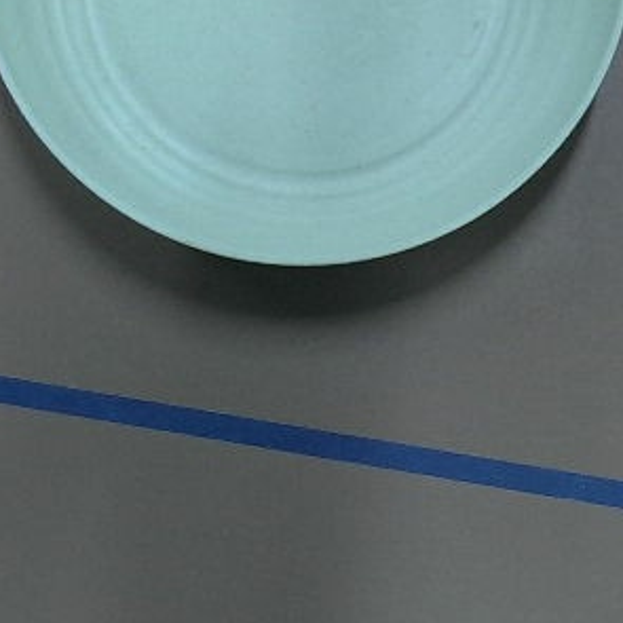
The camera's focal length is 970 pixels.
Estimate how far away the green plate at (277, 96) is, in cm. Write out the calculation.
Real size ≈ 19.7 cm
Opposite edges: (15, 98), (590, 98)
Size in the image = 590 − 15 = 575 px
Depth = focal length × real size / size in the image = 970 × 19.7 / 575 = 33.2 cm
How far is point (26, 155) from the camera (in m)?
0.364
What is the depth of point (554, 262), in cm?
36.4
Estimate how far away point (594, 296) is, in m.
0.364
